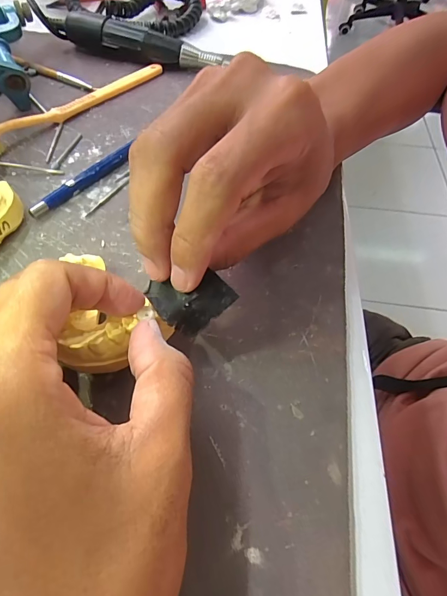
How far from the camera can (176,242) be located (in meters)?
0.14

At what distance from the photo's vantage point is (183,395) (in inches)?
5.00

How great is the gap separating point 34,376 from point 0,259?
13.4cm

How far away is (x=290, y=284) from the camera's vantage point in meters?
0.21

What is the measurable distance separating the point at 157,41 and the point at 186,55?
0.03 metres

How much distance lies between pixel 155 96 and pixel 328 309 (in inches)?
8.82

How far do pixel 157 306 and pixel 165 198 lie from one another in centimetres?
4.6

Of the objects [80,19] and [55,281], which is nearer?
[55,281]

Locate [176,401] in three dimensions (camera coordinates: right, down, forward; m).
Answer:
(-0.016, 0.033, 0.124)

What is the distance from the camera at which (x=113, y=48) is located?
0.31 metres

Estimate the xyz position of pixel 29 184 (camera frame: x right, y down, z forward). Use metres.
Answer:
(-0.126, -0.074, 0.230)

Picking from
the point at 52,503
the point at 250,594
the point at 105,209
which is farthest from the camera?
the point at 105,209

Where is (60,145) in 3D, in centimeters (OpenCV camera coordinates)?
(-11.6, -10.8, 25.2)

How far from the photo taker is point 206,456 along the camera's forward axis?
15.7 cm

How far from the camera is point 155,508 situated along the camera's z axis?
10.2cm

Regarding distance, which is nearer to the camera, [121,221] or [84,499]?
[84,499]

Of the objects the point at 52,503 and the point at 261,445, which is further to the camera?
the point at 261,445

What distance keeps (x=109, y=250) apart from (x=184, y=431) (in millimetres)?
122

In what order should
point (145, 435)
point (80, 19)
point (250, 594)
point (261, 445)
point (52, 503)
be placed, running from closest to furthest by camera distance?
point (52, 503), point (145, 435), point (250, 594), point (261, 445), point (80, 19)

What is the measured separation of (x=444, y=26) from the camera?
0.987 feet

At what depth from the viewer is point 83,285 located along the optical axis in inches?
4.98

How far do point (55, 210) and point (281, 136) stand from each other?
150 millimetres

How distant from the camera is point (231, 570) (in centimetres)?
13.8
